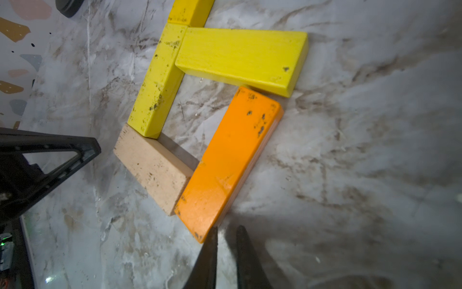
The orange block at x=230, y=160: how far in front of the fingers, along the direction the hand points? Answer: 1.6 cm.
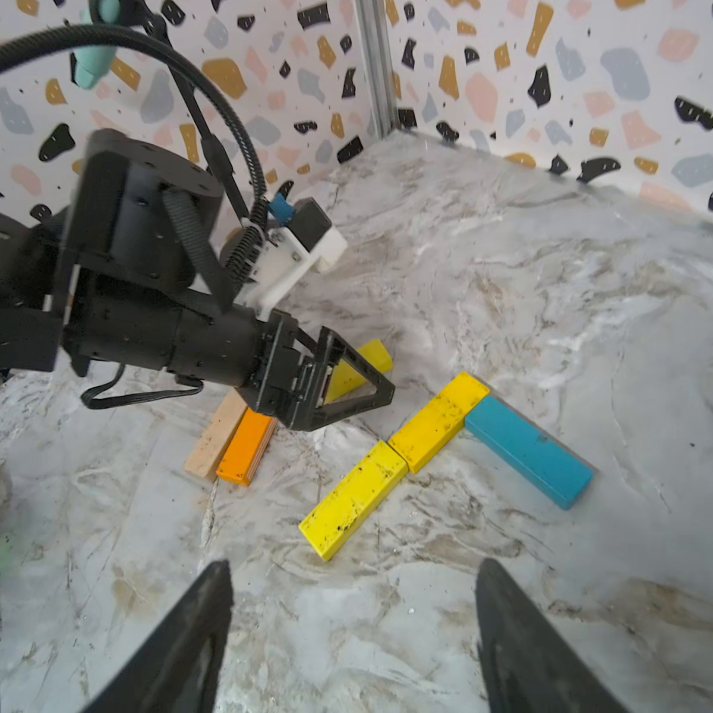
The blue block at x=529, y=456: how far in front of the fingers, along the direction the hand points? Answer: 16.7 cm.
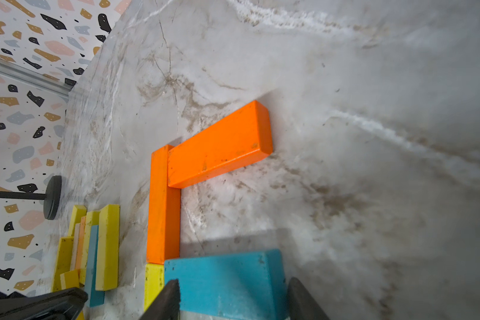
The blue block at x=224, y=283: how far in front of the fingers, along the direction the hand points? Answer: 0.9 cm.
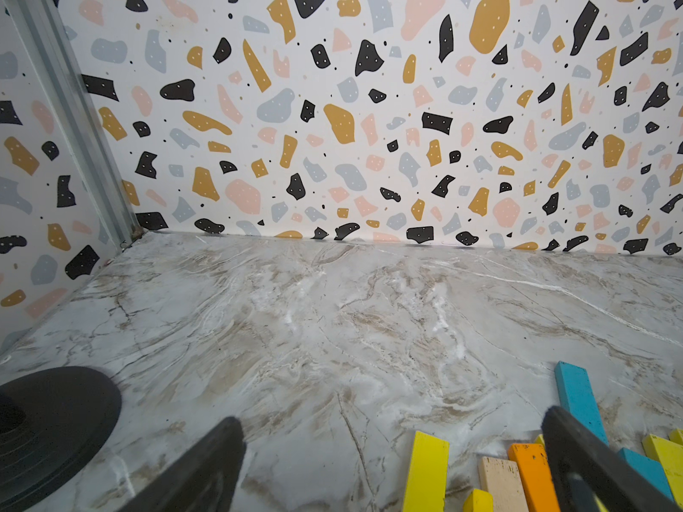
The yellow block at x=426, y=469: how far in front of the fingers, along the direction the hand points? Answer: 7.3 cm.
